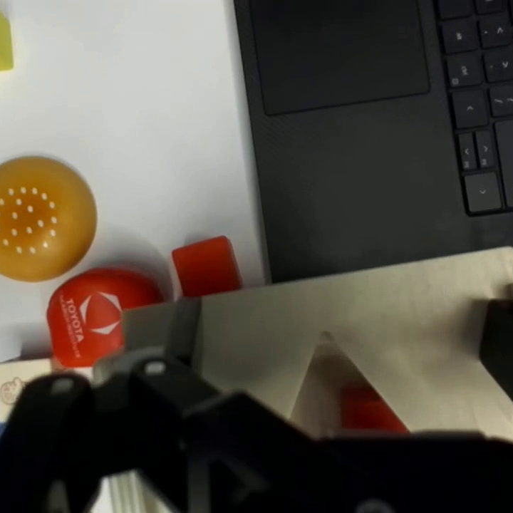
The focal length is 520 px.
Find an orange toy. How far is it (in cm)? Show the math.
Location: (30, 205)
Edge pixels: (32, 157), (32, 281)
Size in pixels = 281 - 157 = 124 px
Real size ≈ 6.8 cm
Distance = focal length · real size / size in pixels = 520 · 6.8 / 124 = 28.5 cm
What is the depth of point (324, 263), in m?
0.284
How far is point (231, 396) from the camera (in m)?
0.098
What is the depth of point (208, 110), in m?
0.296
